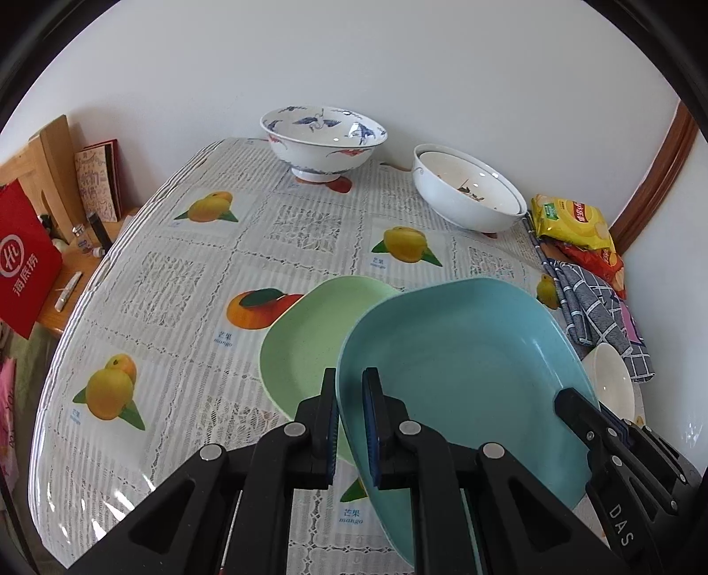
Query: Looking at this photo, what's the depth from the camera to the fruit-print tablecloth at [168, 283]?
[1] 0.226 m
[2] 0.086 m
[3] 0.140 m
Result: [1] 0.226 m
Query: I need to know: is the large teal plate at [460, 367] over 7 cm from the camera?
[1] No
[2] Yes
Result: [2] Yes
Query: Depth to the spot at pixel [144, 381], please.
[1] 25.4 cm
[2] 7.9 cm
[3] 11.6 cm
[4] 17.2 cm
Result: [4] 17.2 cm
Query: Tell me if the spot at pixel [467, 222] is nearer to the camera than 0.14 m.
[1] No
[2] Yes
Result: [1] No
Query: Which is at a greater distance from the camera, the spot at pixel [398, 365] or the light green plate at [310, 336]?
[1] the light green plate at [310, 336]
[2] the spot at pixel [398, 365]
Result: [1] the light green plate at [310, 336]
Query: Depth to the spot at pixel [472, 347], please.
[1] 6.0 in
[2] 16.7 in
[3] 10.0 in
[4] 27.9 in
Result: [1] 6.0 in
